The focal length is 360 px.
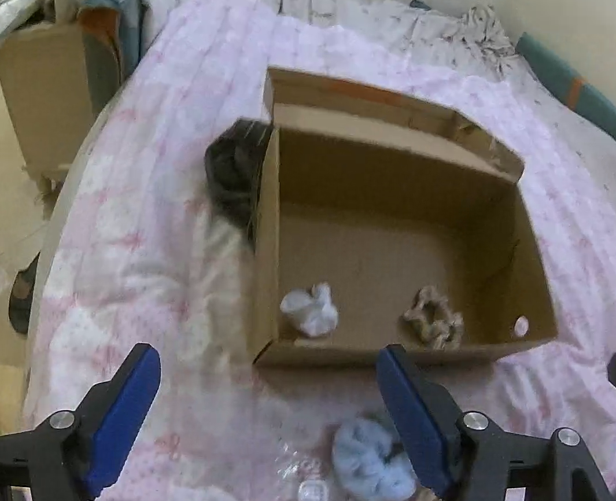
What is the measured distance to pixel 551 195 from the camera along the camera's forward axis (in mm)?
582

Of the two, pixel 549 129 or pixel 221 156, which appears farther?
pixel 549 129

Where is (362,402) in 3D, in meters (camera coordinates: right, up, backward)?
(0.049, -0.131, -0.287)

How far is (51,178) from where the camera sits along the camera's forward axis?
2.797ft

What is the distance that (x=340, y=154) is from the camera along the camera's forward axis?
32.0cm

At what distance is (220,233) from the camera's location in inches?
14.61

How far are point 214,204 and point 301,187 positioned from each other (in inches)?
4.00

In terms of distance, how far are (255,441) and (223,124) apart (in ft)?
1.365

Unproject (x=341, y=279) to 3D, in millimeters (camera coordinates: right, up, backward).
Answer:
(34, -29, -357)

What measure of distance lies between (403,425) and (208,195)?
35.4cm

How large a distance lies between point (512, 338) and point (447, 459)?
13.51 inches

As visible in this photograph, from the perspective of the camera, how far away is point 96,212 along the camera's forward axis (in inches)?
13.71

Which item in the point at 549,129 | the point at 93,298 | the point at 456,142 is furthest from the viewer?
the point at 549,129

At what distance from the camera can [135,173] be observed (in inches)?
14.33

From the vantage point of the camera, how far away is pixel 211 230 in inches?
14.59

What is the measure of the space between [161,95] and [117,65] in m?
0.100

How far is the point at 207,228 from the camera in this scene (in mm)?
370

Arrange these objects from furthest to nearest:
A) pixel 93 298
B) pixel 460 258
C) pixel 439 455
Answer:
pixel 460 258 → pixel 93 298 → pixel 439 455

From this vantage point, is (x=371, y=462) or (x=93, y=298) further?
(x=93, y=298)

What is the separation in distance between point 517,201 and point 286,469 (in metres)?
0.358

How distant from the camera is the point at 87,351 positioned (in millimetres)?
255

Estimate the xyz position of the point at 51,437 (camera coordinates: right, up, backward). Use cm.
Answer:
(-5.8, -4.4, -5.8)
